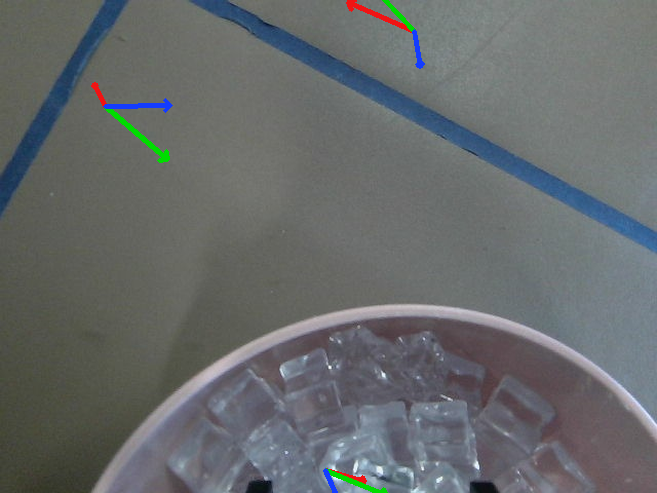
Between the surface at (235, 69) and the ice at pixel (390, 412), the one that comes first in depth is the ice at pixel (390, 412).
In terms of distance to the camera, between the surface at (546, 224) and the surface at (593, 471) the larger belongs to the surface at (546, 224).
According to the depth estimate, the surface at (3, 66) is 0.229 m from the camera.
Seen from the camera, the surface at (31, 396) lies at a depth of 0.225 m.
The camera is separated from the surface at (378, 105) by 0.243 m.
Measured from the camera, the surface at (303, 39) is 0.241 m away.
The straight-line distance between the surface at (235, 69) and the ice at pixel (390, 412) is 0.177 m.
